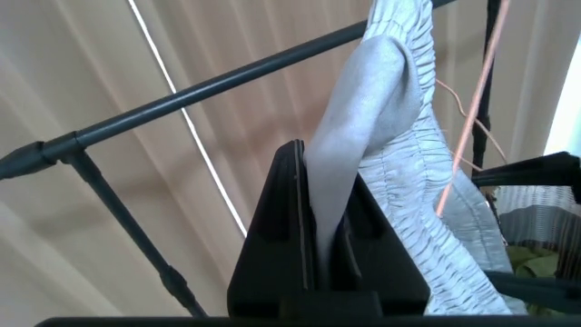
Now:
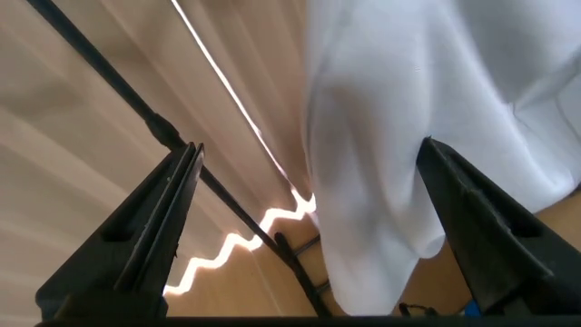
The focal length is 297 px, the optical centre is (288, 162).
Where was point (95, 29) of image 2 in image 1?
[134, 173]
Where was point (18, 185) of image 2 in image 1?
[17, 298]
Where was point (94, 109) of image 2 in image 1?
[113, 235]
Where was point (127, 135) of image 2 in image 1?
[135, 259]
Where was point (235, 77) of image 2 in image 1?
[244, 214]
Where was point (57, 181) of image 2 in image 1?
[56, 295]
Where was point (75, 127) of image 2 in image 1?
[91, 248]
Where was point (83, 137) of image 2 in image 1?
[95, 257]
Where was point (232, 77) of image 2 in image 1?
[241, 213]
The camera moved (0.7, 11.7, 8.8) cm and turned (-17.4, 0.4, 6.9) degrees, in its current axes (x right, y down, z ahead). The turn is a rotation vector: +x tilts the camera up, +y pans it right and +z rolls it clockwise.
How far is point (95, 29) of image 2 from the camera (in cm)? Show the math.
Match in image 1: (134, 173)
Lens distortion: small
With the camera's turn undone = (134, 173) rotated by (17.4, -0.4, -6.9) degrees = (124, 101)
Disparity in y = 101 - 29 = 72 px
Pixels from centre = 101 - 162 = -61 px
Depth = (focal length * move down - pixels from centre * move ahead) / disparity = (297 * 11.7 - (-61) * 8.8) / 72 = (3474.9 - (-536.8)) / 72 = 4011.7 / 72 = 55.7 cm
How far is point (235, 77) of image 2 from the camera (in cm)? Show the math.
Match in image 1: (244, 214)
Lens distortion: small
With the camera's turn undone = (244, 214) rotated by (17.4, -0.4, -6.9) degrees = (243, 128)
Disparity in y = 128 - 77 = 51 px
Pixels from centre = 128 - 162 = -34 px
Depth = (focal length * move down - pixels from centre * move ahead) / disparity = (297 * 11.7 - (-34) * 8.8) / 51 = (3474.9 - (-299.2)) / 51 = 3774.1 / 51 = 74.0 cm
